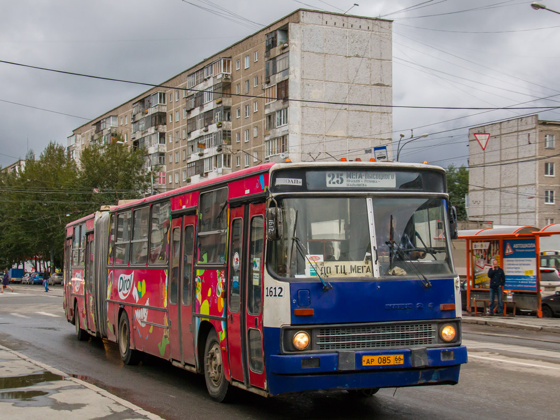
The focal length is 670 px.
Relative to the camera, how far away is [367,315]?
261 inches

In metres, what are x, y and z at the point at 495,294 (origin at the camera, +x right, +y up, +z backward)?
(7.00, -2.75, -21.71)

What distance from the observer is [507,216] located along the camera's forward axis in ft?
215

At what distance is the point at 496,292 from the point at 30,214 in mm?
64590

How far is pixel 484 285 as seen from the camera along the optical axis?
2249 centimetres

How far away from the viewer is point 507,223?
65.4 m

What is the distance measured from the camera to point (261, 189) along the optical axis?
7118 mm

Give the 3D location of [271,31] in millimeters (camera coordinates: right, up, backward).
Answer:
(-669, 14837, -55846)

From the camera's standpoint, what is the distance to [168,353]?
390 inches

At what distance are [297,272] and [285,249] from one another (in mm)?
257

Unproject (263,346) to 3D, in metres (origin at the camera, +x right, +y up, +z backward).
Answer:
(-0.16, -1.37, -6.73)

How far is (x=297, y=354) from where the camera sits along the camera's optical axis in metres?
6.47

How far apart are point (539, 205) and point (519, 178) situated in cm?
349

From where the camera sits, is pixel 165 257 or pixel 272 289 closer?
pixel 272 289

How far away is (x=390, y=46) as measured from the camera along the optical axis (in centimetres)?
5575

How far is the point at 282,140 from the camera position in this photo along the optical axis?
175 ft

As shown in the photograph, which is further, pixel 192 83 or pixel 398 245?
pixel 192 83

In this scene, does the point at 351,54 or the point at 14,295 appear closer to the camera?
the point at 14,295

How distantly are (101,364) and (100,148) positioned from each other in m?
57.9

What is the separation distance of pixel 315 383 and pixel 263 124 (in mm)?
52265

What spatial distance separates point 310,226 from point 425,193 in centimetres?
141

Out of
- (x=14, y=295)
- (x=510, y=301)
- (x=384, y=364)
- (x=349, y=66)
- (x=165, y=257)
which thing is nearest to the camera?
(x=384, y=364)

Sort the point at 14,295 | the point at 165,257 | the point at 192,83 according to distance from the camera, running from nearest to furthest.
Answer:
the point at 165,257 → the point at 14,295 → the point at 192,83
